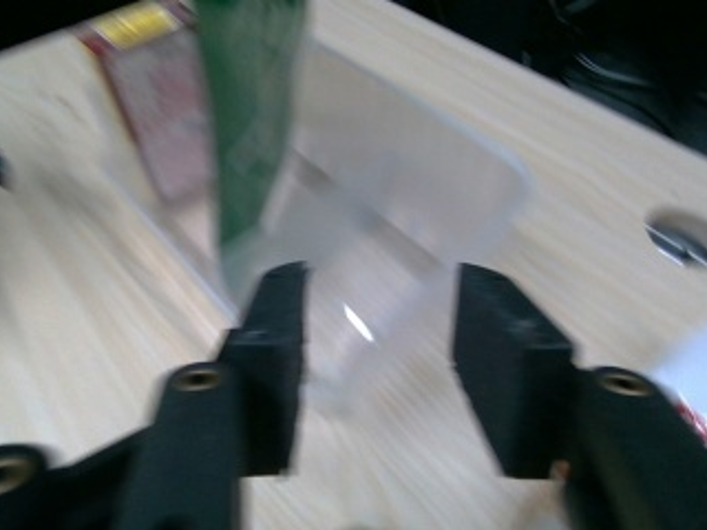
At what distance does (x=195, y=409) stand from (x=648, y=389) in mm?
62

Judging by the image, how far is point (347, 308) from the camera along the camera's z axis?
11.43 inches

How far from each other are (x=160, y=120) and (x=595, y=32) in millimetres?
1727

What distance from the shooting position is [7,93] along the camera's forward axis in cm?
42.3

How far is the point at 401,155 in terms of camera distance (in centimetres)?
29.2

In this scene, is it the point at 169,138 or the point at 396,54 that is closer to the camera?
the point at 169,138

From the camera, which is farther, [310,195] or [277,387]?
[310,195]

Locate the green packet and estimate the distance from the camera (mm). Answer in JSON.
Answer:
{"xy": [250, 111], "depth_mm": 193}

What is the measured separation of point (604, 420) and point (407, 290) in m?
0.236

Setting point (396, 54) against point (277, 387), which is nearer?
point (277, 387)

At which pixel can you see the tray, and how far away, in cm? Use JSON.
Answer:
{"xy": [462, 186], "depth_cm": 26.6}

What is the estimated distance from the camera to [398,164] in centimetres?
29.9

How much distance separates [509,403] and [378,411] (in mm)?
187

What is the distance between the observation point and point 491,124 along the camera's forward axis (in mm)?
396

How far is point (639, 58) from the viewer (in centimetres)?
159.7

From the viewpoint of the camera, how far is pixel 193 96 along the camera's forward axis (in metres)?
0.286

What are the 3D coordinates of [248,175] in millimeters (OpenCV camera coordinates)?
(-48, -41, 218)

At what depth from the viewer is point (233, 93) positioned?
0.174m

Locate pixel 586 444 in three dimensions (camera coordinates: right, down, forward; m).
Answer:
(0.031, 0.024, 0.066)
